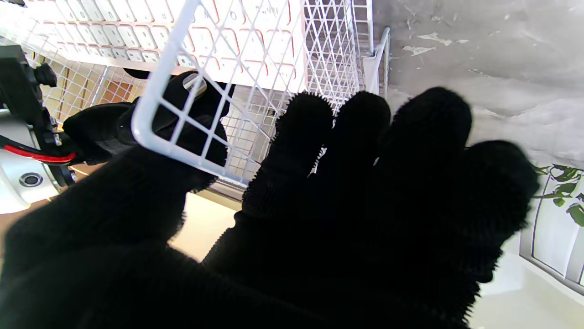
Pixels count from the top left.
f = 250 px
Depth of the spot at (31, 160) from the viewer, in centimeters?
17.5 cm
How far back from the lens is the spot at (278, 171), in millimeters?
81 mm
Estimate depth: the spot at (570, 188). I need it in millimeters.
386 mm
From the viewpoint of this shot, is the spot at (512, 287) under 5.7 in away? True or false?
false
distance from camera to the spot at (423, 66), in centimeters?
23.7 cm
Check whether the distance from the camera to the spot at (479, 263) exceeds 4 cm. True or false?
true
